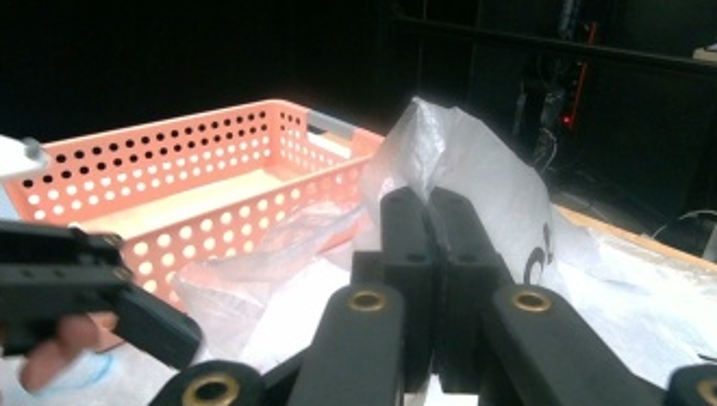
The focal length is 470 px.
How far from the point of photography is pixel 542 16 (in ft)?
5.73

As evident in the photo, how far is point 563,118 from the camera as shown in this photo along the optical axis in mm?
1909

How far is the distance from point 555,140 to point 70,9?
166.1 cm

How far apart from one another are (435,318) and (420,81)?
1.55 meters

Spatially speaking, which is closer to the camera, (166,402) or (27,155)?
(166,402)

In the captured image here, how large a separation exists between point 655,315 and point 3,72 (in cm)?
112.5

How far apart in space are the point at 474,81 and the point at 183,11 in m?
0.88

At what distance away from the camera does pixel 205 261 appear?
329 mm

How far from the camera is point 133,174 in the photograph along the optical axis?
483mm

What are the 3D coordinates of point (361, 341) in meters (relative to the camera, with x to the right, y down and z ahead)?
(0.001, 0.019, 0.063)

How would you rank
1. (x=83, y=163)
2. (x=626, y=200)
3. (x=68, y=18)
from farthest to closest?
(x=626, y=200), (x=68, y=18), (x=83, y=163)

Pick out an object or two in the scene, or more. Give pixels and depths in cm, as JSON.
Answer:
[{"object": "basket", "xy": [196, 185], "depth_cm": 52.9}]

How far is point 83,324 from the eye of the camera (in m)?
0.20

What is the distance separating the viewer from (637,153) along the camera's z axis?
1.70 meters

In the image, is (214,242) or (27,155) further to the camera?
(214,242)

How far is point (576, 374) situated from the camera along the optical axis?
55 mm

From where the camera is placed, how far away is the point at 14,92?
95.4 centimetres

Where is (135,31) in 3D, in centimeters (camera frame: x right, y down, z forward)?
(-49.4, -38.2, 108.1)
